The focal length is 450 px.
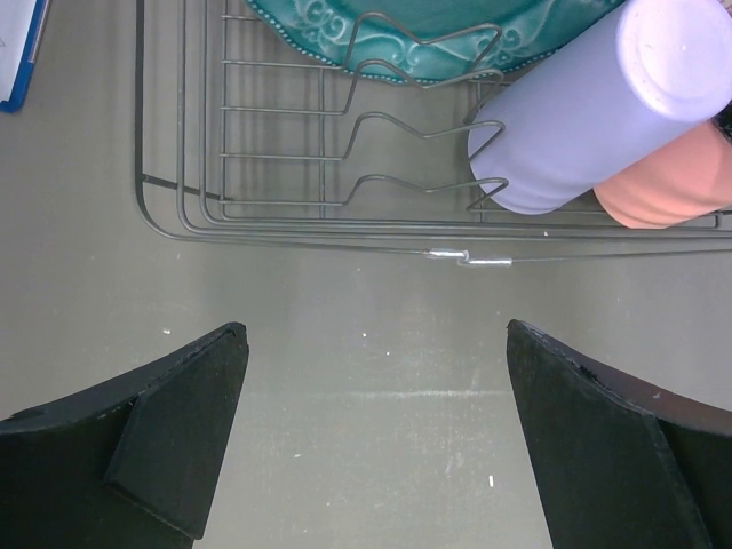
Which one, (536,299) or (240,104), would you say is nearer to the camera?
(240,104)

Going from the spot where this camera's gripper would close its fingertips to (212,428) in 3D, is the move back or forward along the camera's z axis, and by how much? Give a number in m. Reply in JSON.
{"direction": "back", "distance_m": 0.030}

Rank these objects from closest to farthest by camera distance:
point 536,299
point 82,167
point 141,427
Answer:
point 141,427 < point 82,167 < point 536,299

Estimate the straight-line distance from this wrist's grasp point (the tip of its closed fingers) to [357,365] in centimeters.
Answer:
16.8

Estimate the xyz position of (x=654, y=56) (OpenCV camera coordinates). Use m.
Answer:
(0.115, -0.089, 0.179)

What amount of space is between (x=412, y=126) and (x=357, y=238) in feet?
0.298

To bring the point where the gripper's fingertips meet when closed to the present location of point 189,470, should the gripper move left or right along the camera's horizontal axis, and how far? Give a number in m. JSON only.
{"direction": "left", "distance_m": 0.044}

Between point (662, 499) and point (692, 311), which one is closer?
point (662, 499)

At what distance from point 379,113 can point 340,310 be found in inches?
5.55

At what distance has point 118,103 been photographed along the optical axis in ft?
0.948

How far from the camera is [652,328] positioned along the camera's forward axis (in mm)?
350

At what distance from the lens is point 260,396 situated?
29.9cm

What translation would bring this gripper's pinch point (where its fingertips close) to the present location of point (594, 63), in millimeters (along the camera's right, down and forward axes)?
(95, -111, 42)

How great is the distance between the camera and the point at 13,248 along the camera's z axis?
27.7 centimetres

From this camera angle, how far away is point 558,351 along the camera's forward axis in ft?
0.366

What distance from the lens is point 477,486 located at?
0.323 metres

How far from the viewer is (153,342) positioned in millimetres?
289

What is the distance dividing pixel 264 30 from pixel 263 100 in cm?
4.9

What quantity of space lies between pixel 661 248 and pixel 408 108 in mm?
230

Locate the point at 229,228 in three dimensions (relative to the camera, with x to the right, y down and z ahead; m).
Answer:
(-0.096, -0.032, 0.299)

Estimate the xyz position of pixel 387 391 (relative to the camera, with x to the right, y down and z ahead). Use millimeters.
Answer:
(11, 82, 314)

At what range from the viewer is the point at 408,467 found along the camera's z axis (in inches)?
12.39

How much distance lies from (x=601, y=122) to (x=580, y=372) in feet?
0.487

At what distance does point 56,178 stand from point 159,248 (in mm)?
77

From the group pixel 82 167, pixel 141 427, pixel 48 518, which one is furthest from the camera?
pixel 82 167

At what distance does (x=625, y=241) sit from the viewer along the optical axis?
34.7cm

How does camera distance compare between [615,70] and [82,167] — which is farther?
[82,167]
